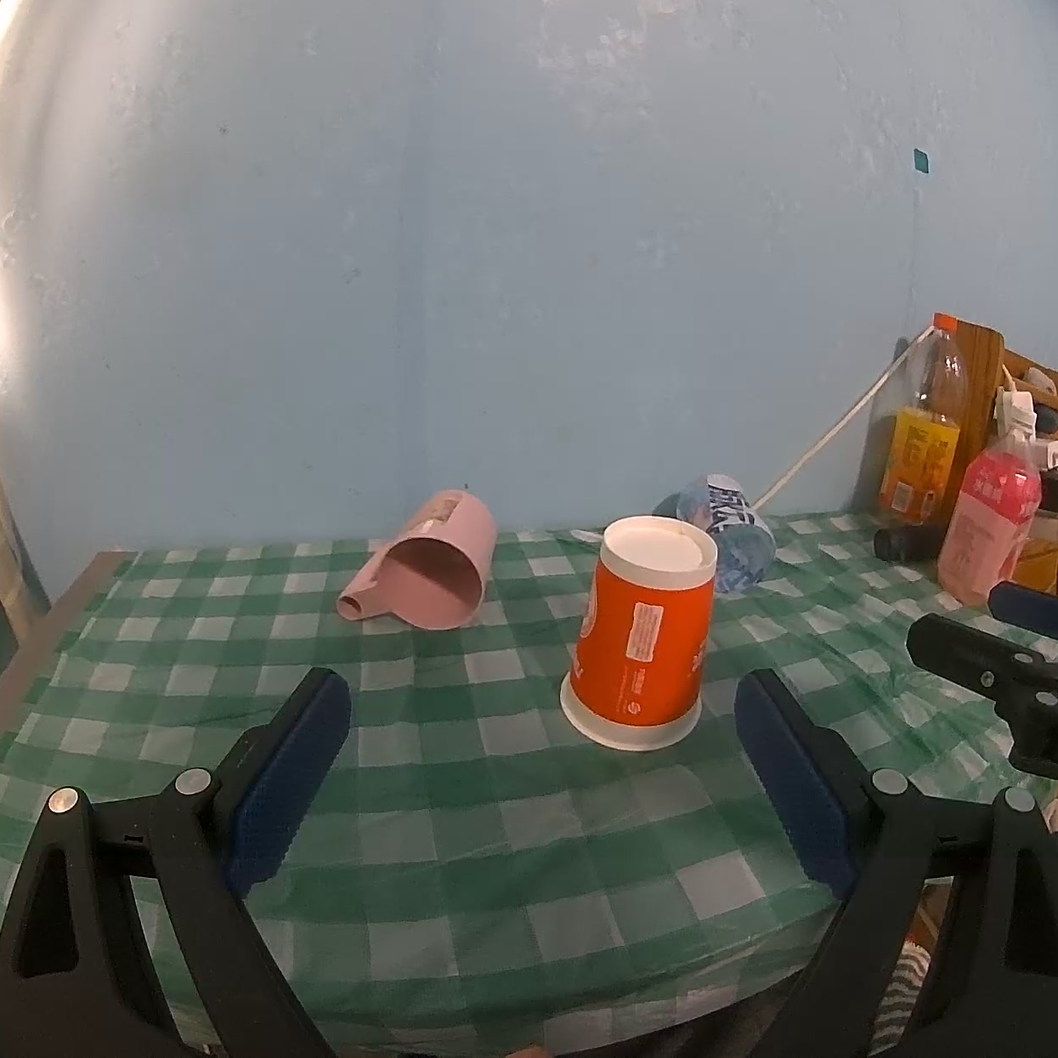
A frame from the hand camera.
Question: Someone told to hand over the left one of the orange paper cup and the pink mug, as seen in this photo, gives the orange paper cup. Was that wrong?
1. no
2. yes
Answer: 2

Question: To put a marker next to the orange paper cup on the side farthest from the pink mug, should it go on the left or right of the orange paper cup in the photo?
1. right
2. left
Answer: 1

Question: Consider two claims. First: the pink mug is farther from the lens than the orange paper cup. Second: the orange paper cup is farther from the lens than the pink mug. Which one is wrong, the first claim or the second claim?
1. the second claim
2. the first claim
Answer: 1

